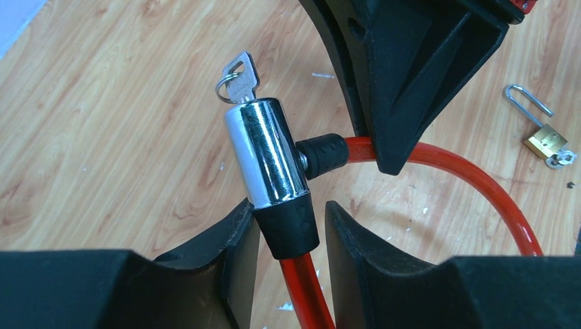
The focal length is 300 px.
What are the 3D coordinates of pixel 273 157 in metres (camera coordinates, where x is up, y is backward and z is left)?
(0.004, -0.112, 0.009)

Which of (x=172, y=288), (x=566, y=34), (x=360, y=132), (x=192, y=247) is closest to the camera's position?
(x=172, y=288)

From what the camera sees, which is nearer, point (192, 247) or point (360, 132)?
point (192, 247)

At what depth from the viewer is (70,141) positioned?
0.351m

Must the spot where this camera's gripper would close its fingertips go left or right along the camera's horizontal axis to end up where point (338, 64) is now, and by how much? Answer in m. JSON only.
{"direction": "right", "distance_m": 0.021}

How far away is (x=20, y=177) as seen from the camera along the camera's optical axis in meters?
0.343

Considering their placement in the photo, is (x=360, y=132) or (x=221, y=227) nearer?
(x=221, y=227)

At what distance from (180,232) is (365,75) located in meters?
0.266

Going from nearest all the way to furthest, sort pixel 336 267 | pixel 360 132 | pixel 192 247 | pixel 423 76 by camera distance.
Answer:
pixel 192 247 → pixel 336 267 → pixel 423 76 → pixel 360 132

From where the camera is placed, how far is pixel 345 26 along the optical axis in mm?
111

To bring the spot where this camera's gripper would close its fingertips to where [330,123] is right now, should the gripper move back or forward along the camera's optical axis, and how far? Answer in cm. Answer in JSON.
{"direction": "forward", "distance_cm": 18.2}

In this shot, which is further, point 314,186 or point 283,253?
point 314,186

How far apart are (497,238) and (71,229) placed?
44.4 cm

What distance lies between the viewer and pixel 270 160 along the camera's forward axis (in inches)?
4.39

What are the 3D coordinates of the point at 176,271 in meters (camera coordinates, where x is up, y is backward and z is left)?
(-0.016, -0.044, 0.018)

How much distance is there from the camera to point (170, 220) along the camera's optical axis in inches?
12.44

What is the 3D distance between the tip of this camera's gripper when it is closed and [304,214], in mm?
35

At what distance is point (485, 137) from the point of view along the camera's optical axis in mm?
312

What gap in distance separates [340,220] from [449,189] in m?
0.237

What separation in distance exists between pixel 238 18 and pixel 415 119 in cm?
32.1

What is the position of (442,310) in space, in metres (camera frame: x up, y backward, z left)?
(-0.019, -0.038, -0.019)

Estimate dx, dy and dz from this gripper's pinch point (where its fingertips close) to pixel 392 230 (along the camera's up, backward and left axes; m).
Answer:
(-0.044, -0.146, -0.097)

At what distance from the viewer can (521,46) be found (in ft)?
1.108

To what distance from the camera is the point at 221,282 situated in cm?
7.0

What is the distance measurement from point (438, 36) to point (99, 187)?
1.185 feet

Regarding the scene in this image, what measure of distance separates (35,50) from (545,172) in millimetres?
631

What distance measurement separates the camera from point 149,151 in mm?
339
